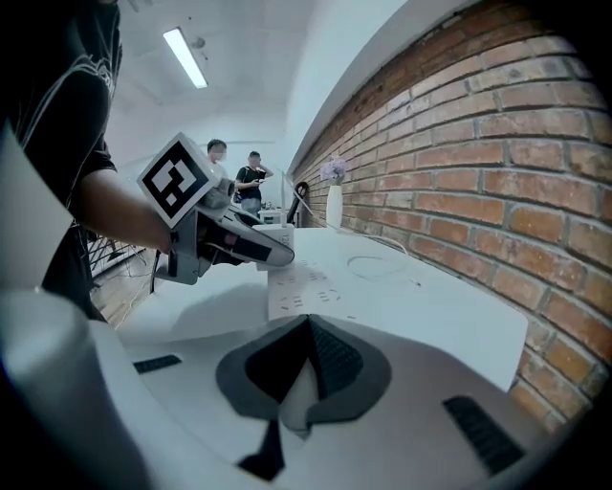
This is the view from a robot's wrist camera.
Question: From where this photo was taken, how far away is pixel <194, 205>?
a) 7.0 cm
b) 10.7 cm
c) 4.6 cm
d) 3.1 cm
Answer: b)

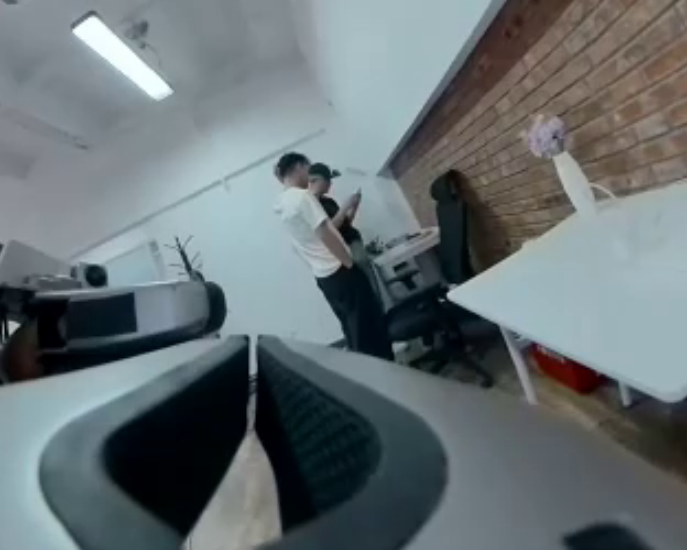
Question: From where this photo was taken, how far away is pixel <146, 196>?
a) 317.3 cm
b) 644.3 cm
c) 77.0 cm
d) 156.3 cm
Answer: a)

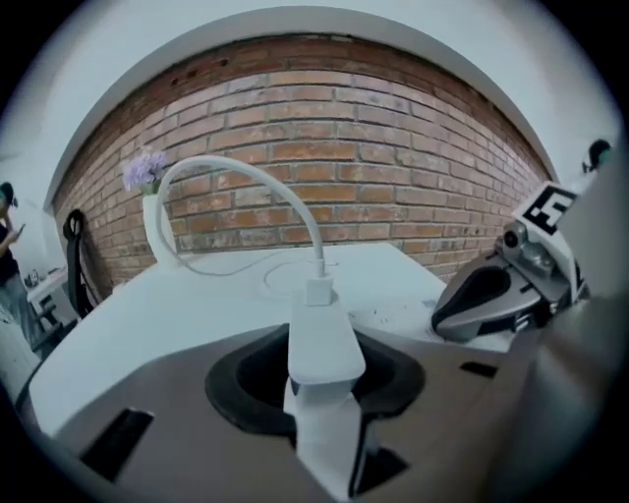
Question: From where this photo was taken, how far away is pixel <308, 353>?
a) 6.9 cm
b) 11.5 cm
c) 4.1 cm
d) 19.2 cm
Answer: a)

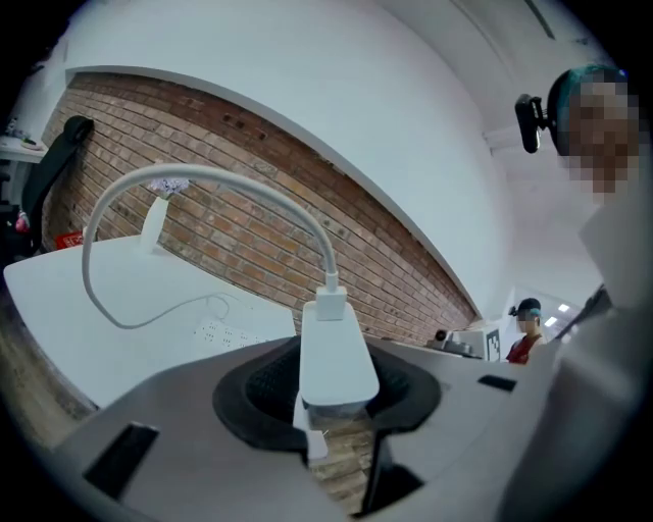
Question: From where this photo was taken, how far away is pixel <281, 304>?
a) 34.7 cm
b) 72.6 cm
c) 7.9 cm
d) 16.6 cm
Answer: b)

